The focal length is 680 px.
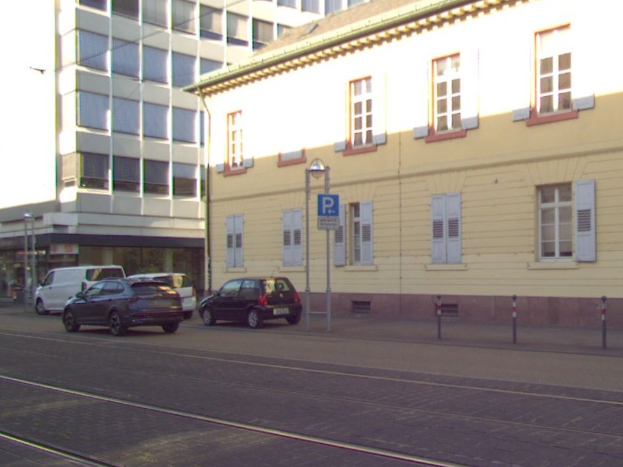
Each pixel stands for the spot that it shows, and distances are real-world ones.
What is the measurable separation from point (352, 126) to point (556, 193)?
8.14 m

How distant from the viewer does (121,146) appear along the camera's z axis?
40.8 metres

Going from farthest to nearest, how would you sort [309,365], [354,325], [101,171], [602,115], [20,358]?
[101,171], [354,325], [602,115], [20,358], [309,365]

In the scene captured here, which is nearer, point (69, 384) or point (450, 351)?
point (69, 384)

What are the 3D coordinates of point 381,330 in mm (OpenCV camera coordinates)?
(1885, 2513, 18062)

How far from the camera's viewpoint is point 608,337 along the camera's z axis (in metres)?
14.0

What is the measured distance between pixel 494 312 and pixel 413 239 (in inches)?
142

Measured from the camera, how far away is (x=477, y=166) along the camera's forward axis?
1900 centimetres

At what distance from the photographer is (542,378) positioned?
9.08 meters

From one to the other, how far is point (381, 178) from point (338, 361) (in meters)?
10.7

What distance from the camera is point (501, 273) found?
18313 millimetres

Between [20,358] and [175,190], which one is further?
[175,190]

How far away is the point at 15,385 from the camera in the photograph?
32.1ft

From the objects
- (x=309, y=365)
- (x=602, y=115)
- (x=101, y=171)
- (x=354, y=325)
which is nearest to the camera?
(x=309, y=365)

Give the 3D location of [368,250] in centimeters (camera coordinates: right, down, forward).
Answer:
(189, 55, 2222)

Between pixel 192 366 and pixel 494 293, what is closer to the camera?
pixel 192 366

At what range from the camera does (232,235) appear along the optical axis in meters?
27.7

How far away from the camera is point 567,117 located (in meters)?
16.9

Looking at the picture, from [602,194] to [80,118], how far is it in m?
30.7

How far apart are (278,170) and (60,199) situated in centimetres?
1914

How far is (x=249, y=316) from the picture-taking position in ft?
65.4

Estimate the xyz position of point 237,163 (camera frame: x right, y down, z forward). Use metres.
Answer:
(-2.80, -2.66, 27.98)

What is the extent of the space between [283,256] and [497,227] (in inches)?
367
